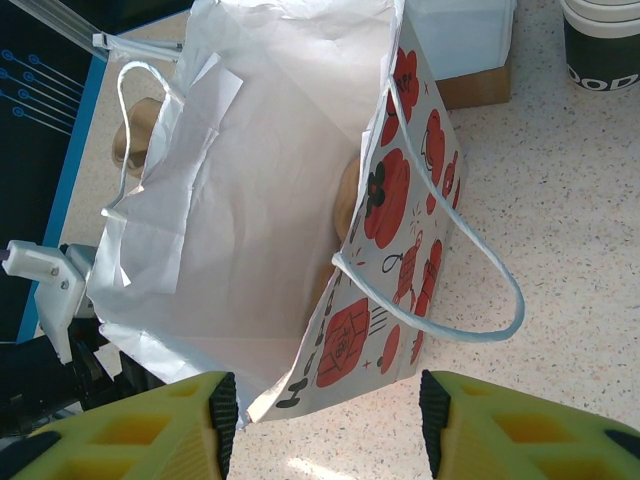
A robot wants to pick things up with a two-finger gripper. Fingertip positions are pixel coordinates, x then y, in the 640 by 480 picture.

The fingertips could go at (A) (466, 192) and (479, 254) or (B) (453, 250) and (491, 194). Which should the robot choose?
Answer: A

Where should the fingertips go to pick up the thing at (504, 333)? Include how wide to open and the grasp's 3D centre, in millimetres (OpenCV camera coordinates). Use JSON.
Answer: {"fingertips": [[460, 290], [467, 381]], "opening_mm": 41, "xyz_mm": [66, 42, 181]}

